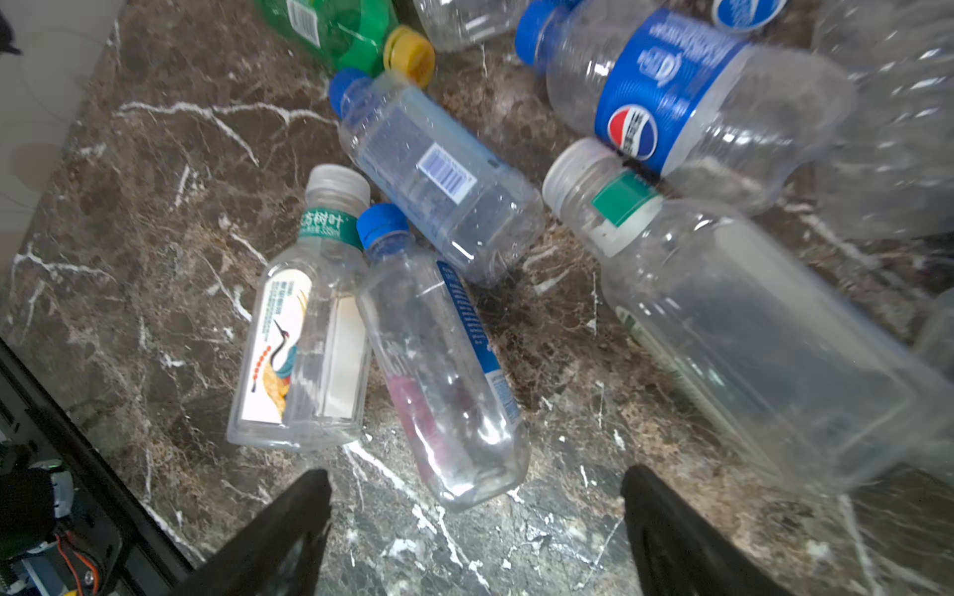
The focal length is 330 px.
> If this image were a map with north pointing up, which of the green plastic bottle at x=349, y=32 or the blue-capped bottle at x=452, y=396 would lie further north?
The green plastic bottle
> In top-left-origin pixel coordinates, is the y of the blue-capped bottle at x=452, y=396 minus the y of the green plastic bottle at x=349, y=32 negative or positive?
Positive
